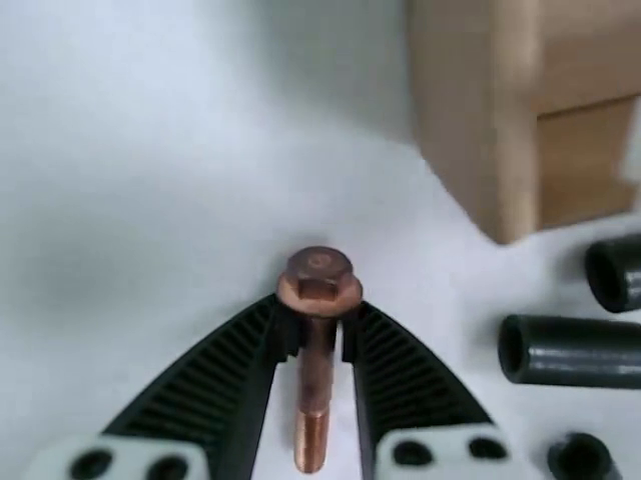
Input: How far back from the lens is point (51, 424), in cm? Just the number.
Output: 13.8
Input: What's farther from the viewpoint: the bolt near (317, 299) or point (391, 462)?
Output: bolt near (317, 299)
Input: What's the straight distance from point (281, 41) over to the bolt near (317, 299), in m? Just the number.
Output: 0.058
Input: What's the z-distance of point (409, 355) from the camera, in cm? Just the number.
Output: 10.1
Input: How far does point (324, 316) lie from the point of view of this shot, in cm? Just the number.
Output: 10.9
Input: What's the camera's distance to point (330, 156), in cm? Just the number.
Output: 10.6
